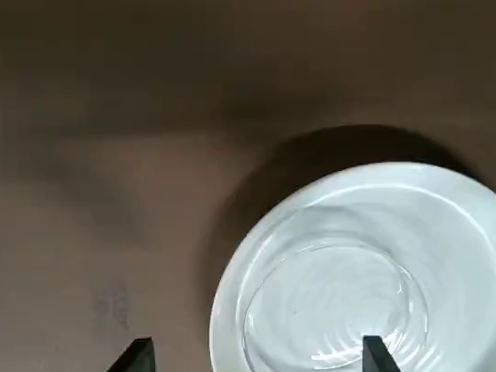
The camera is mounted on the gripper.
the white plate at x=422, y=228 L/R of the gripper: right
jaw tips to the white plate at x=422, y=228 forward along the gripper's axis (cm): 4
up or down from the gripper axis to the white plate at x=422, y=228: up
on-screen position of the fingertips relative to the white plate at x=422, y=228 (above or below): below
